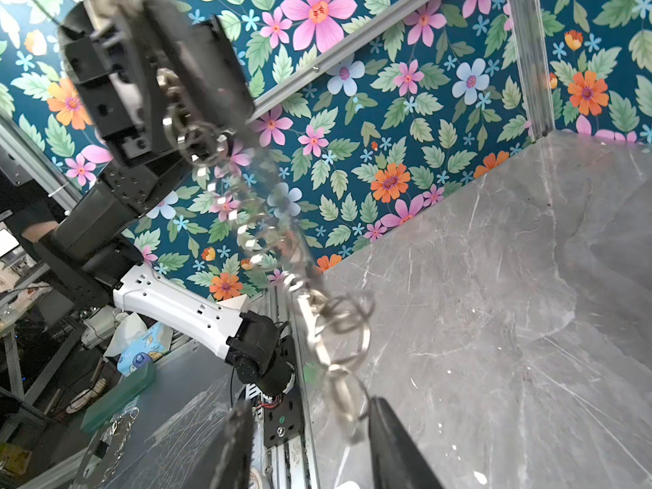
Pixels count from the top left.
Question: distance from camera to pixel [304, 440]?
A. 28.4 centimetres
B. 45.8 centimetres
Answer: B

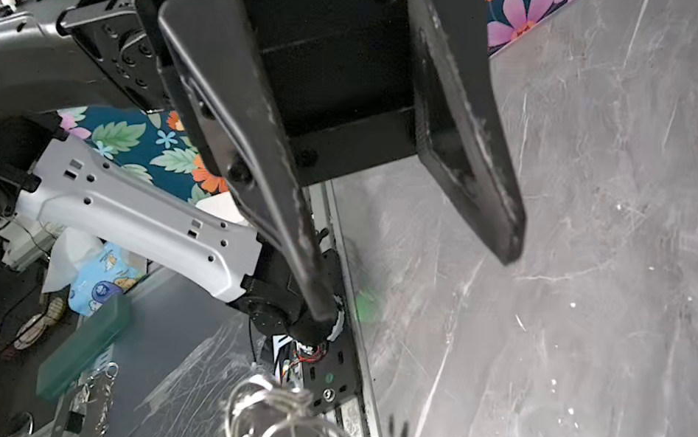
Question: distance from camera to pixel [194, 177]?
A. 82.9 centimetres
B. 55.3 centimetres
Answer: A

